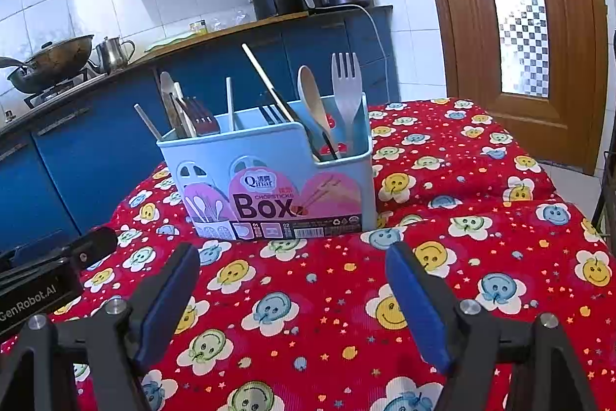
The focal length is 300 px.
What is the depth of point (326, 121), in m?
0.264
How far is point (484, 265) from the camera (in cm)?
17.7
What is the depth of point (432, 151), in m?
0.338
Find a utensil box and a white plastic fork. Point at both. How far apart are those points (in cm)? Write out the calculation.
Utensil box: at (250, 183), depth ≈ 25.0 cm
White plastic fork: at (346, 76), depth ≈ 25.3 cm
Difference in the image plane ≈ 12.3 cm
Depth difference = 25.3 - 25.0 = 0.3 cm
Total distance = √(difference in the image plane² + depth difference²) = √(12.3² + 0.3²) = 12.3 cm
